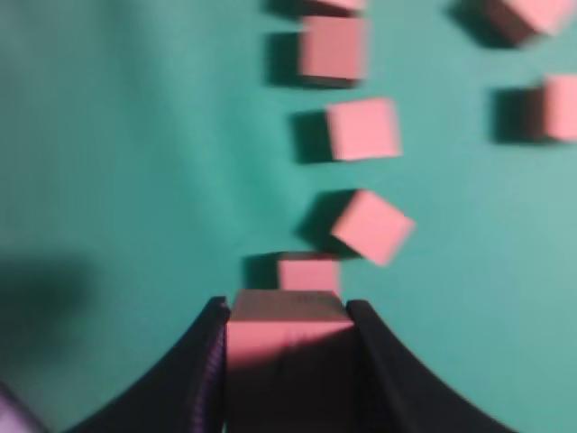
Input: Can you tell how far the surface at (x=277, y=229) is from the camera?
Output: I'd say 27 centimeters.
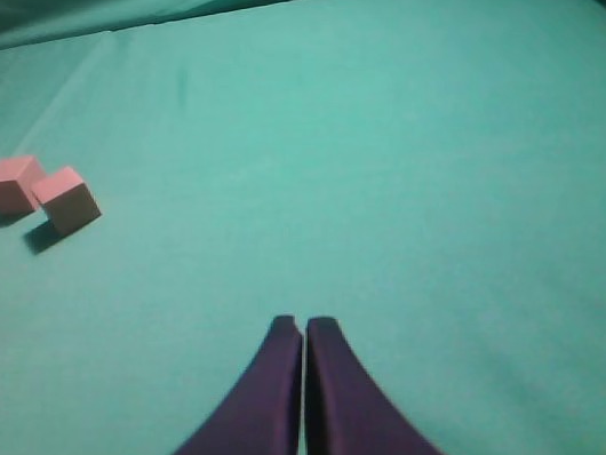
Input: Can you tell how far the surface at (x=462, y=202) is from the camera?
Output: I'd say 33 centimeters.
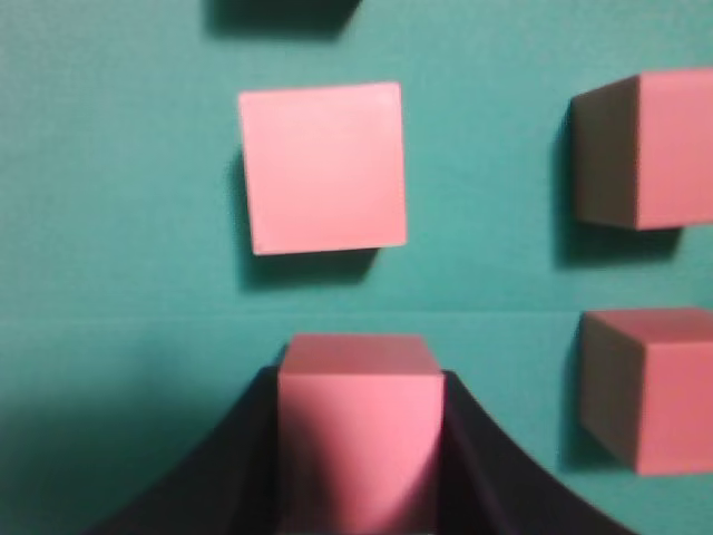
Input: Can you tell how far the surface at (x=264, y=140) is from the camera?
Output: I'd say 10 centimeters.
